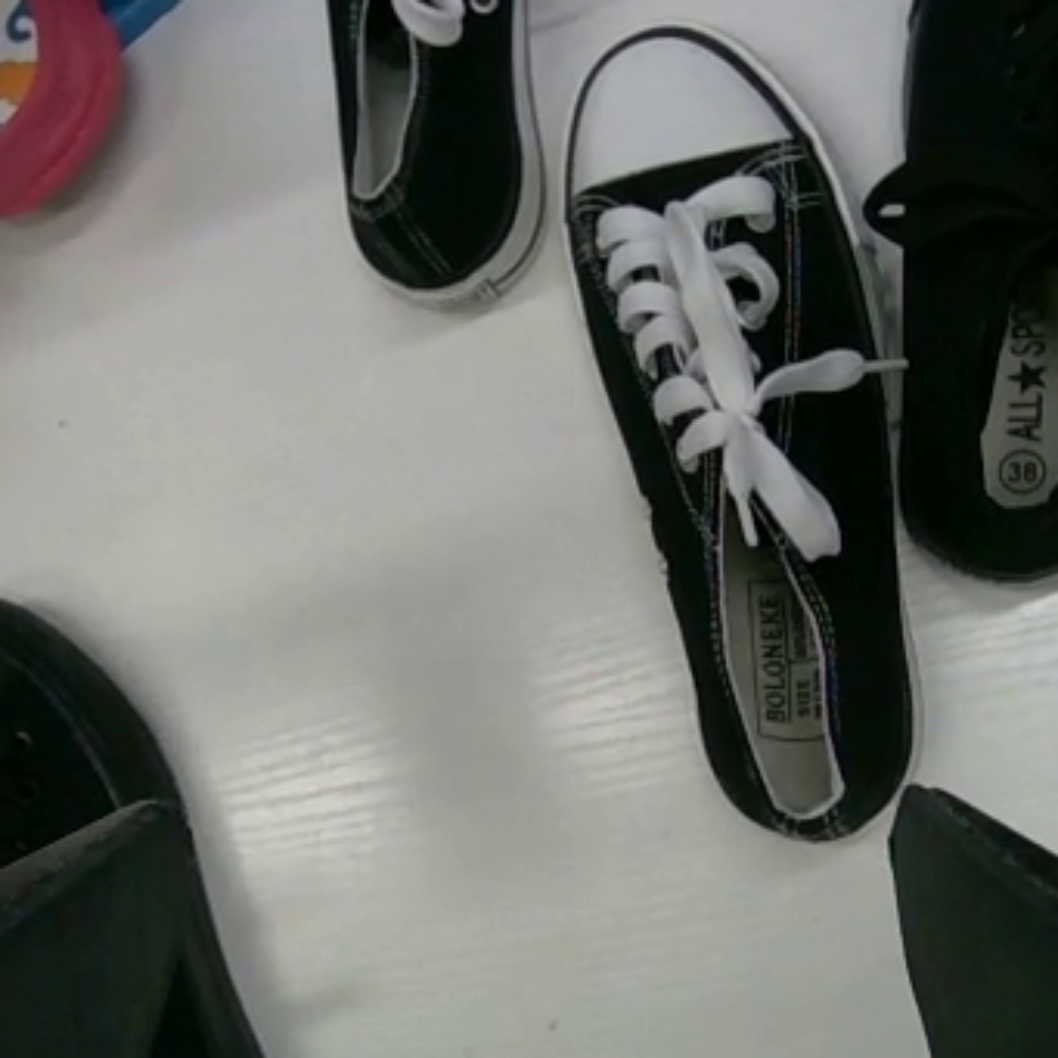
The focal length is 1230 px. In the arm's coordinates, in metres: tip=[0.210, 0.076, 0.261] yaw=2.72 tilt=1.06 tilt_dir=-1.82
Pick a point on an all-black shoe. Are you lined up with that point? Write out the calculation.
All-black shoe: at (10, 743)
Spot straight below the gripper: (799, 846)
Offset right in the image ≈ -0.252 m
Offset up in the image ≈ 0.038 m
Image right, in the arm's axes = (cos(yaw), sin(yaw)) = (cos(2.72), sin(2.72)) = (-0.912, 0.409)
Image up, in the arm's axes = (-sin(yaw), cos(yaw)) = (-0.409, -0.912)
Move = offset right × image right + offset up × image up = -0.252 × (-0.912, 0.409) + 0.038 × (-0.409, -0.912) = (0.214, -0.138) m
Goal = tip + move = (0.210, 0.076) + (0.214, -0.138) = (0.424, -0.062) m
Length of the move = √(0.214² + (-0.138)²) = 0.255 m
Lined up (within 0.02 m)? 0.255 ≥ 0.02, so no
